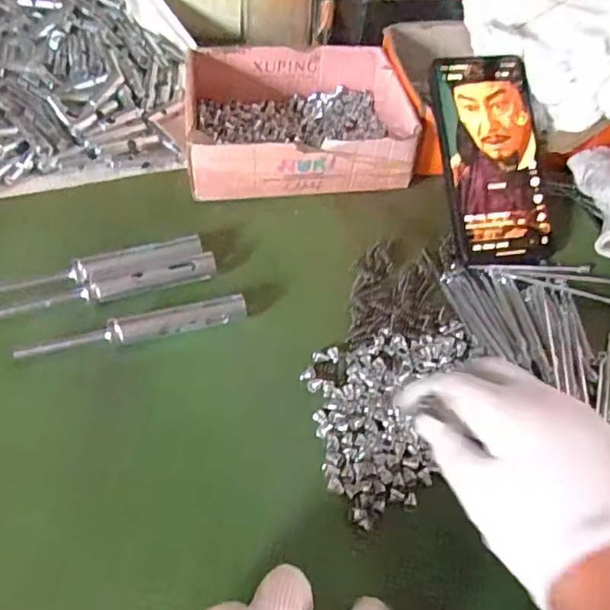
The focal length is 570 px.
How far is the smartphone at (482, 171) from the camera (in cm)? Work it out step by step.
Edges: (472, 55), (507, 263)
Actual span parallel to the image plane ≈ 15.9 cm
Span in the image = sqrt((507 - 472)^2 + (263 - 55)^2) = 211 px
Depth = focal length * actual span / span in the image = 570 * 15.9 / 211 = 43.0 cm
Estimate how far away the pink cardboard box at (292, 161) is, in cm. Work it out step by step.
Edges: (184, 131), (418, 119)
Actual span parallel to the image plane ≈ 19.2 cm
Span in the image = sqrt((418 - 184)^2 + (131 - 119)^2) = 234 px
Depth = focal length * actual span / span in the image = 570 * 19.2 / 234 = 46.8 cm
